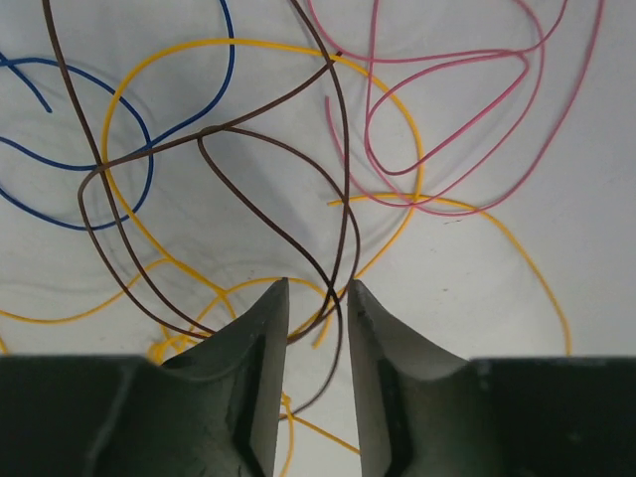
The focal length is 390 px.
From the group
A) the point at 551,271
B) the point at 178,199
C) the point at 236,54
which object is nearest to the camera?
the point at 236,54

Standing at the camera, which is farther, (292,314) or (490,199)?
(292,314)

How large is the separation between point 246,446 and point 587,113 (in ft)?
0.61

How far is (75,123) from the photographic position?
159mm

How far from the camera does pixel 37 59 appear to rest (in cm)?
14.9

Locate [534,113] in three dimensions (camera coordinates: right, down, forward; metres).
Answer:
(0.091, -0.055, 0.165)

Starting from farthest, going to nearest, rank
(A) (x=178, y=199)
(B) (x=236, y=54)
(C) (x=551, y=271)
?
(C) (x=551, y=271) → (A) (x=178, y=199) → (B) (x=236, y=54)

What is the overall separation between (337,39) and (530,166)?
0.334 ft

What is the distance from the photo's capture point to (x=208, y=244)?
0.18 m

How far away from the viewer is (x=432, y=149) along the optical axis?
0.556ft

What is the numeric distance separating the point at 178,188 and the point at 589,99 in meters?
0.18

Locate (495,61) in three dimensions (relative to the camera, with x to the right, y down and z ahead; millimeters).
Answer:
(70, -73, 156)

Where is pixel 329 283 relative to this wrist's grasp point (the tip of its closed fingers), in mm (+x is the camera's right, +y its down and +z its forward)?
(6, 3, 45)

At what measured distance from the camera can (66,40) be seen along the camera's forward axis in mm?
146

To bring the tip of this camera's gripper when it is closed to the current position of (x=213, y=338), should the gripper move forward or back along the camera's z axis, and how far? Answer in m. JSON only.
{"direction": "back", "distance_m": 0.057}

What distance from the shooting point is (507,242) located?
0.624 ft

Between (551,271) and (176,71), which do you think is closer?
(176,71)

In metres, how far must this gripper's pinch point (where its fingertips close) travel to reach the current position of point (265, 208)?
0.05

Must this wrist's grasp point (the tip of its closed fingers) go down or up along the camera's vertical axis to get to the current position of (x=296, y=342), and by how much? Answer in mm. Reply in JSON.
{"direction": "down", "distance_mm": 37}

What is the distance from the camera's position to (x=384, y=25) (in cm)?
14.9

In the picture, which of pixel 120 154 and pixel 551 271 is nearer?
pixel 120 154

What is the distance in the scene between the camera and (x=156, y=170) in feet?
0.55

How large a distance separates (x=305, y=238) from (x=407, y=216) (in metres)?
0.05

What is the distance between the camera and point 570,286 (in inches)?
7.97

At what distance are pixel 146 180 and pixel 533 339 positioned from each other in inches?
8.53

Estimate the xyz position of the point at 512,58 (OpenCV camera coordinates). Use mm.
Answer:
(77, -74, 156)

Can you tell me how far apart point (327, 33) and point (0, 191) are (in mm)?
155
